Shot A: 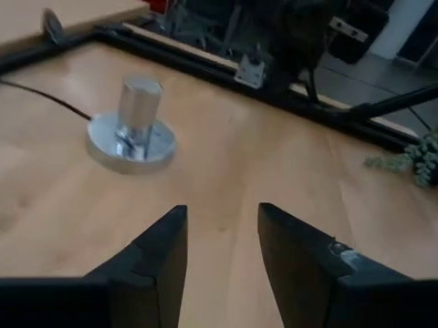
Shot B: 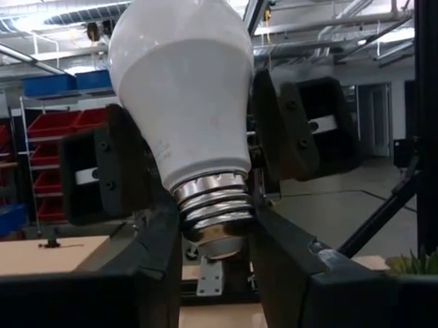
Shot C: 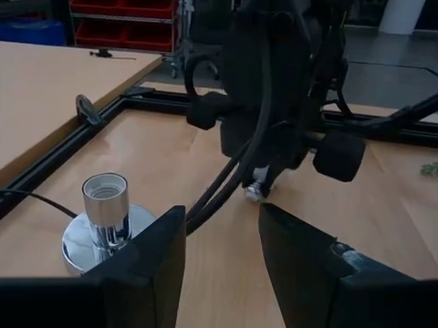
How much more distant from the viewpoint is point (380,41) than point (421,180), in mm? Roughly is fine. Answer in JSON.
{"estimate_mm": 4954}
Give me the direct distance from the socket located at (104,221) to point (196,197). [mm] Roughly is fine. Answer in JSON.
{"estimate_mm": 144}
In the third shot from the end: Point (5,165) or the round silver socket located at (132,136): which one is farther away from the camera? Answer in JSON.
{"estimate": "round silver socket located at (132,136)"}
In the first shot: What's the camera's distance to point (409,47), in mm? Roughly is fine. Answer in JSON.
{"estimate_mm": 5540}
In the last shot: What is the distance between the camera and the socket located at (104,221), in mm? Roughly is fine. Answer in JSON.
{"estimate_mm": 259}
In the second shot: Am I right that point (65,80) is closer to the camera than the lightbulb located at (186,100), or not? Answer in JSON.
{"estimate": false}
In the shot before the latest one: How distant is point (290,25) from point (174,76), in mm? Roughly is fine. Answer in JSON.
{"estimate_mm": 4817}
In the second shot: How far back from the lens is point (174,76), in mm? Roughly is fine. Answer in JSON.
{"estimate_mm": 102}
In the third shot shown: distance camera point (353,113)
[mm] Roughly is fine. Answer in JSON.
{"estimate_mm": 618}
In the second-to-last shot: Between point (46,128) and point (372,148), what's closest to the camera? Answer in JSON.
{"estimate": "point (46,128)"}
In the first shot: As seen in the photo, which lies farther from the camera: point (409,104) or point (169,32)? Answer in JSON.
{"estimate": "point (169,32)"}
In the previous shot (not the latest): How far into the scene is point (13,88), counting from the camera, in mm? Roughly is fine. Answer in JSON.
{"estimate_mm": 4833}
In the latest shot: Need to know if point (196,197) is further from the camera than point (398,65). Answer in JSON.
{"estimate": false}
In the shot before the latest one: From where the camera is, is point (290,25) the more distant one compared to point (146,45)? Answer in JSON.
{"estimate": true}
